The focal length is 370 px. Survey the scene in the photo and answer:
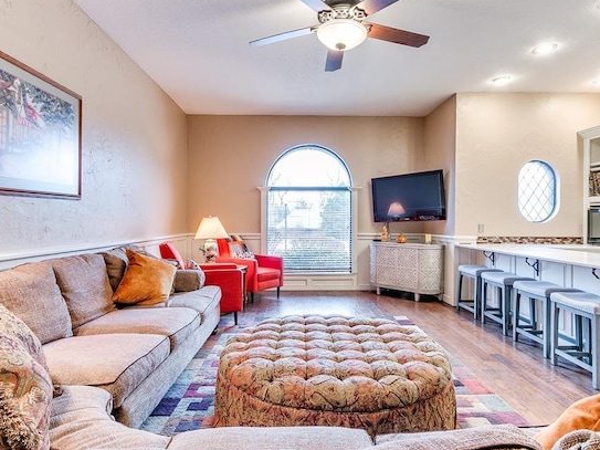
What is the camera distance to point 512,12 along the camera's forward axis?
295 centimetres

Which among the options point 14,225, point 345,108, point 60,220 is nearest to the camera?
point 14,225

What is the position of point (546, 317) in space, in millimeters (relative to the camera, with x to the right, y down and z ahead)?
(2035, 766, 3026)

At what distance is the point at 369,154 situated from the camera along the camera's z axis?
606 centimetres

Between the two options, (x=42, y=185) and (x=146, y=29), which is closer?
(x=42, y=185)

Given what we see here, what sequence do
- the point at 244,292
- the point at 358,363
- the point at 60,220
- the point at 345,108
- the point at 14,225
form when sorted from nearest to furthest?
the point at 358,363, the point at 14,225, the point at 60,220, the point at 244,292, the point at 345,108

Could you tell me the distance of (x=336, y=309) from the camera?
4.83 metres

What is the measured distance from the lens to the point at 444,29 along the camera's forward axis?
127 inches

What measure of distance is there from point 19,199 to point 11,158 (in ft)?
0.84

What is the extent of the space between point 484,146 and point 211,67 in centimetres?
356

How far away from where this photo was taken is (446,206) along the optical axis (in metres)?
5.16

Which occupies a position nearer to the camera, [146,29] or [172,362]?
[172,362]

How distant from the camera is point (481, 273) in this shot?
4125 mm

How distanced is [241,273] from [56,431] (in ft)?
9.45

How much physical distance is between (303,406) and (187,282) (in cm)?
234

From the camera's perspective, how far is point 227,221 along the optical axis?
20.1ft

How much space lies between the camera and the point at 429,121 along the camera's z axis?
585cm

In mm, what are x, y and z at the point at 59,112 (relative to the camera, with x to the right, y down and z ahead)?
(-1708, -801, 2682)

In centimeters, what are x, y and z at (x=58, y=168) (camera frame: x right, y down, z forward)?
(-172, -40, 270)

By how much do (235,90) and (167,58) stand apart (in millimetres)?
1110

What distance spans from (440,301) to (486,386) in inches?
113

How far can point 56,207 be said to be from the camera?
2.72 meters
